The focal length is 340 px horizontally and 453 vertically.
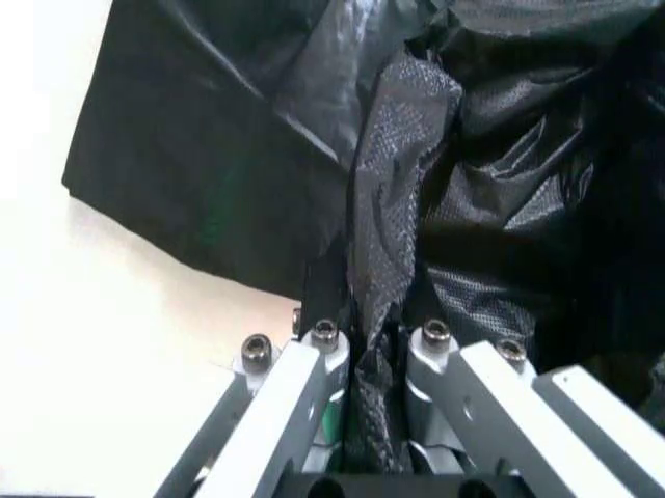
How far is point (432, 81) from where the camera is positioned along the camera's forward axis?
11.8cm

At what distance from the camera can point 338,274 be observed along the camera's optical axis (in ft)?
0.374

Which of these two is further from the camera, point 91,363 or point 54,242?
point 91,363

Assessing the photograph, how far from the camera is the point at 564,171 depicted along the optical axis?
0.477 ft

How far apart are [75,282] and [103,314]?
3.6 centimetres

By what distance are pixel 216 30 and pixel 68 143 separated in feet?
0.455

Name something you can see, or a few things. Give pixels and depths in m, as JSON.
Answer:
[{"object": "garbage bag", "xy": [406, 206], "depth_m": 0.105}]

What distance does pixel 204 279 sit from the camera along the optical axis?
13.73 inches

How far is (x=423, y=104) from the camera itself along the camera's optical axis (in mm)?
114

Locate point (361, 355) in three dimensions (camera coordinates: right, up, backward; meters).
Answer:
(0.008, -0.022, -0.097)

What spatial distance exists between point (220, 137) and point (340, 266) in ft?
0.550

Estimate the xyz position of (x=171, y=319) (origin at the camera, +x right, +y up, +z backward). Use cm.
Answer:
(-17.0, -5.3, -35.7)

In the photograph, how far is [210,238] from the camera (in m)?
0.274

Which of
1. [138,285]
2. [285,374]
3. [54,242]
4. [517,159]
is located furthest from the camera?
[138,285]

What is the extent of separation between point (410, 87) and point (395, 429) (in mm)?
83

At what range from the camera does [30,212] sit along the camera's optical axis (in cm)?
26.4

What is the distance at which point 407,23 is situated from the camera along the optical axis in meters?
0.260

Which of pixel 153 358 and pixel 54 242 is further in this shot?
pixel 153 358
